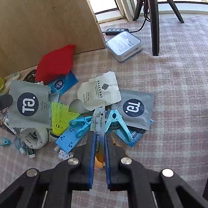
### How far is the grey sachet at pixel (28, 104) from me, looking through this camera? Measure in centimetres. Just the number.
19.0

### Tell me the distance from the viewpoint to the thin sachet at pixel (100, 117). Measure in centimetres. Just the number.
13.9

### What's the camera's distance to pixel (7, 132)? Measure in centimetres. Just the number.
34.7

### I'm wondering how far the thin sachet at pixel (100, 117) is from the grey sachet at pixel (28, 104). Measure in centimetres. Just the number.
12.6

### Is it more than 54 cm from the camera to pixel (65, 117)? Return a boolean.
false

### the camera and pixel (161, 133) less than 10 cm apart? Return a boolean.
false

